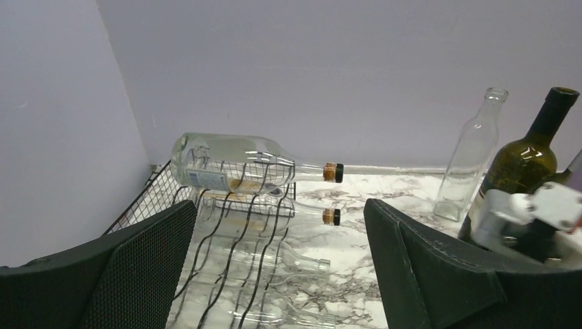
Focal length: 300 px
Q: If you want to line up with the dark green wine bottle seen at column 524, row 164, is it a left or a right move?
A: right
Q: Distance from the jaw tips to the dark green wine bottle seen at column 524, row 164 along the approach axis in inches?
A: 7.1
